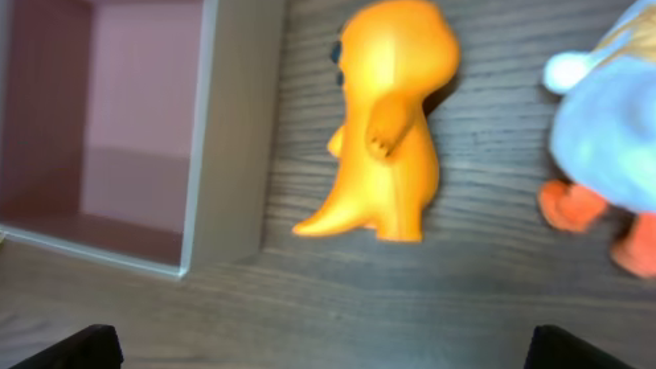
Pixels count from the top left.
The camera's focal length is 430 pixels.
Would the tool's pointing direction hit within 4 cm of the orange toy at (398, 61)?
No.
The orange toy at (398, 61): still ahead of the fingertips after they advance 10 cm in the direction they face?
Yes.
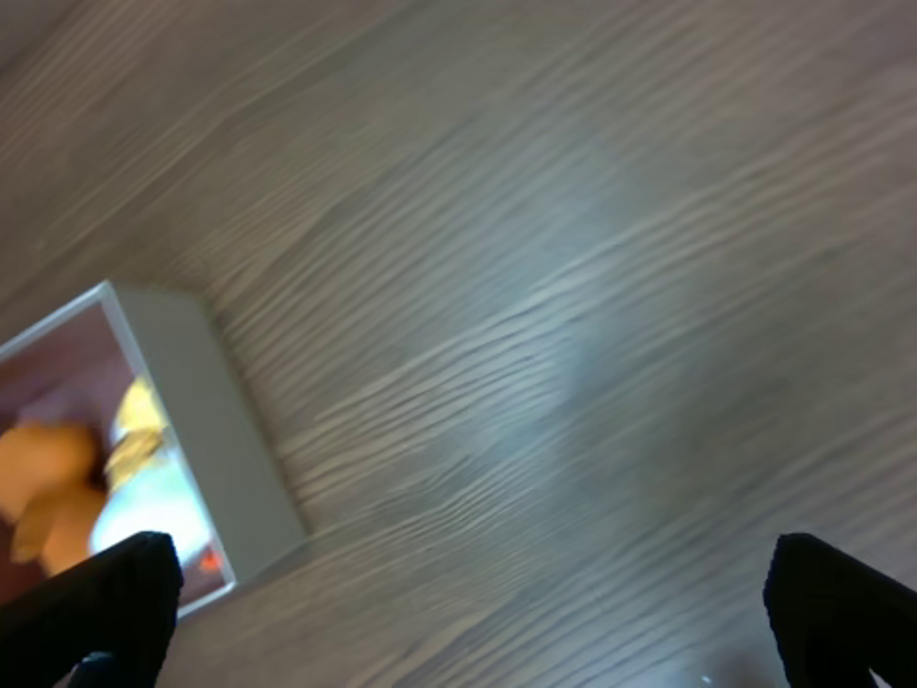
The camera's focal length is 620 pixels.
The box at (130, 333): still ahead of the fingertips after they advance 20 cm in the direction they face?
Yes.
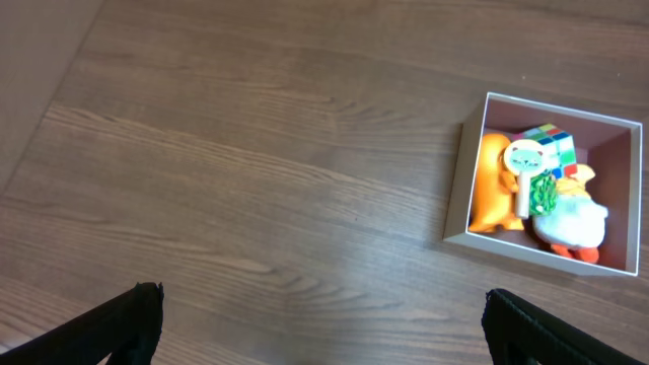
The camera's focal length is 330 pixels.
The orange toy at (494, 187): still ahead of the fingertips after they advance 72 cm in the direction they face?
No.
